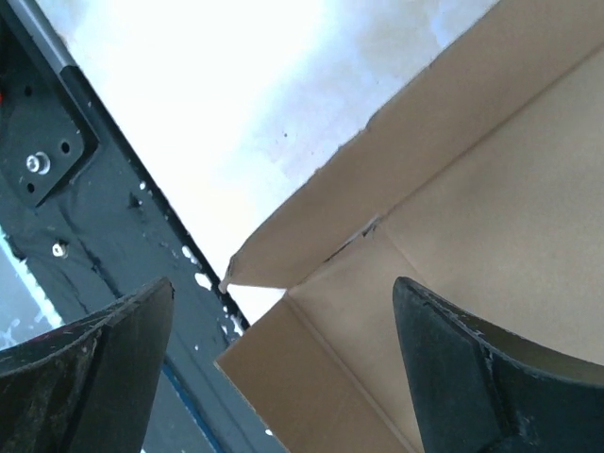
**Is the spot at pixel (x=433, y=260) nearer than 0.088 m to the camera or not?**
No.

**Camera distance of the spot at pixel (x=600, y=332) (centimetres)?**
16.6 cm.

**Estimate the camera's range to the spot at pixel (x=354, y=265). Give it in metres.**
0.197 m.

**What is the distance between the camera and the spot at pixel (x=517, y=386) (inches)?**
2.7 in.

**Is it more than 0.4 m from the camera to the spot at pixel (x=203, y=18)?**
No.

